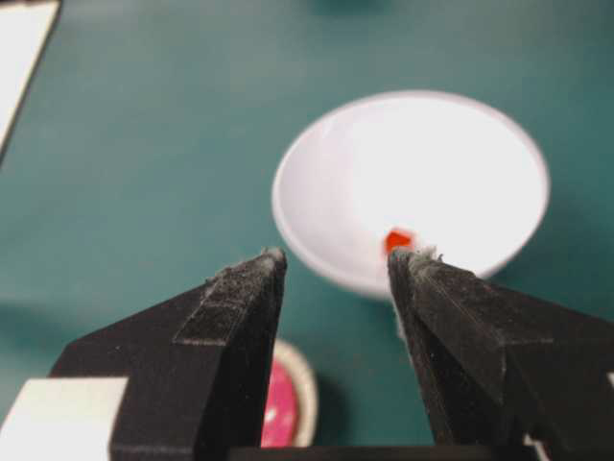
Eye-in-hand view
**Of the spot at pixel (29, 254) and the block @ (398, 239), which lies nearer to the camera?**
The block @ (398, 239).

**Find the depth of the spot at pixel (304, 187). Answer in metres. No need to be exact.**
0.39 metres.

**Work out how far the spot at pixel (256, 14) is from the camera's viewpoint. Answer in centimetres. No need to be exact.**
63 centimetres.

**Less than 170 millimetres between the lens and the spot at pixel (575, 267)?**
No.

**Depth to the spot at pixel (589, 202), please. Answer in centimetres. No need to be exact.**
42 centimetres.

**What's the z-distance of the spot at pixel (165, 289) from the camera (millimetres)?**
418 millimetres.

